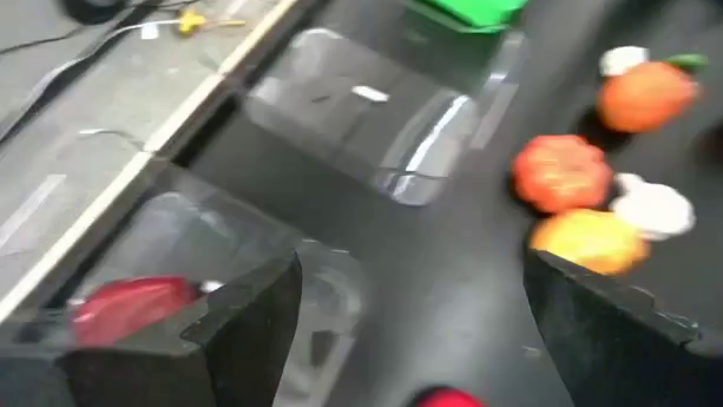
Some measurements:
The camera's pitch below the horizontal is 72°.
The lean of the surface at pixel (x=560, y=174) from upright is 81°.
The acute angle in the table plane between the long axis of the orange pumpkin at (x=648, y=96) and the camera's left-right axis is 13°.
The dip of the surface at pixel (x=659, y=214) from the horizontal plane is 10°.
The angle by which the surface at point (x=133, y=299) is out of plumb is 65°.
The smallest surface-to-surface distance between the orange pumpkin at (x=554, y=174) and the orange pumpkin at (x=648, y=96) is 2.5 in.
